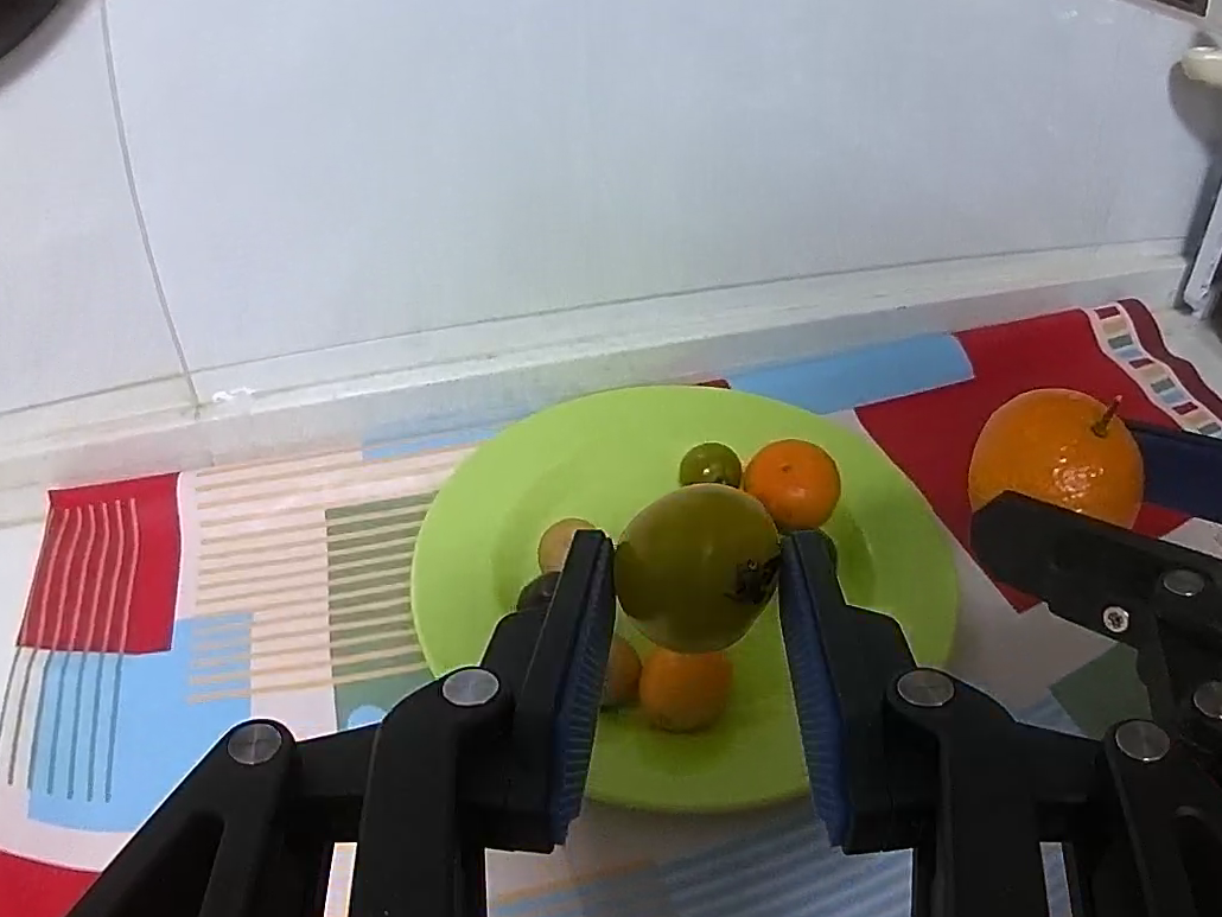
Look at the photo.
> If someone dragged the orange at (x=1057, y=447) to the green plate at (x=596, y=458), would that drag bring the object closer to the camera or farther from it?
Farther.
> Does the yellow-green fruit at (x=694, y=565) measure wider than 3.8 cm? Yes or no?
No.
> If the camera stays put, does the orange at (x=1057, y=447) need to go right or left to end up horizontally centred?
Left.
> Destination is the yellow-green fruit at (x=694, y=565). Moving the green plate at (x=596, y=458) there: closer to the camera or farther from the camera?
Closer.
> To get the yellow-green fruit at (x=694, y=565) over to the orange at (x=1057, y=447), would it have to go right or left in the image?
Right.
